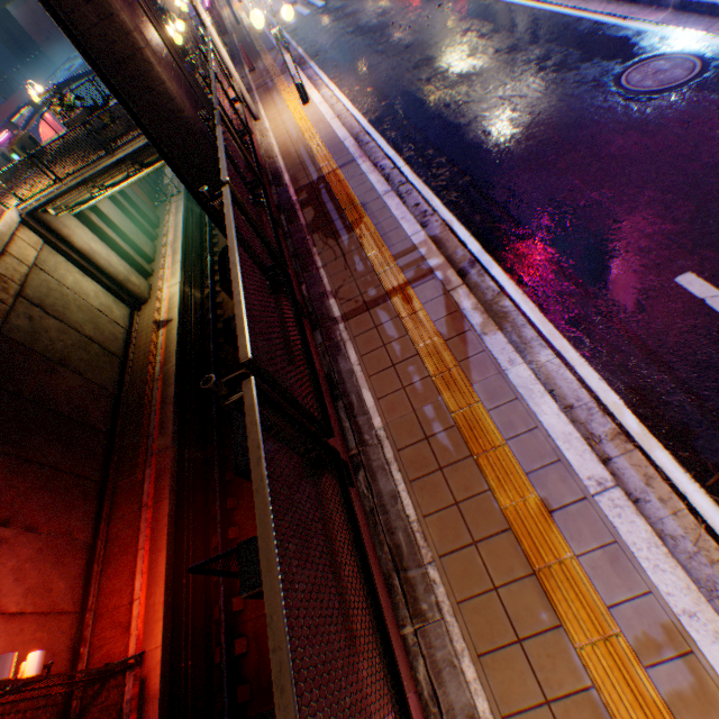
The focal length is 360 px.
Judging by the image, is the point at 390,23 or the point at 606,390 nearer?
the point at 606,390

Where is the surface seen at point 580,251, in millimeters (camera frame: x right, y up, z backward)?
(2821, 1385, -4594)

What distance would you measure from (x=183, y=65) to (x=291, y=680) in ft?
50.0

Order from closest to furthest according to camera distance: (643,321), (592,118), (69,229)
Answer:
(643,321)
(592,118)
(69,229)

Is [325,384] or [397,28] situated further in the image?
[397,28]

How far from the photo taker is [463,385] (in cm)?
391

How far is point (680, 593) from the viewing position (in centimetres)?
251

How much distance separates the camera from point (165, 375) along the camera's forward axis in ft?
51.1

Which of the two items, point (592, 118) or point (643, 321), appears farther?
point (592, 118)

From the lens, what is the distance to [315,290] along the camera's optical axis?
559 cm

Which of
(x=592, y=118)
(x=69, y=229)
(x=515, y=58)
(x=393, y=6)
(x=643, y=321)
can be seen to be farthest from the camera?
(x=69, y=229)

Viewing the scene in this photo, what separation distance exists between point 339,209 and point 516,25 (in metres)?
7.14

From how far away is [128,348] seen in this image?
17.4m

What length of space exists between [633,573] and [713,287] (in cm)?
311

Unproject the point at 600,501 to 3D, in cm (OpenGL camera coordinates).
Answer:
(198, -117, -295)

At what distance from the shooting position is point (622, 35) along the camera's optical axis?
6.93 m

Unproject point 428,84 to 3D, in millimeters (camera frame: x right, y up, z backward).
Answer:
(1665, 6620, -8664)

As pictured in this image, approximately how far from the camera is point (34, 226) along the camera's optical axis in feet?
49.1

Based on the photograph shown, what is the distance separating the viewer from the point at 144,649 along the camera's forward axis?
31.3 feet

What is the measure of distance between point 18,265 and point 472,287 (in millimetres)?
17191

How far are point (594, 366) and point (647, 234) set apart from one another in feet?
6.65

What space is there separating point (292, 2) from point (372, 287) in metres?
24.3

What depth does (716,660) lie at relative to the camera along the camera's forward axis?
2301 millimetres
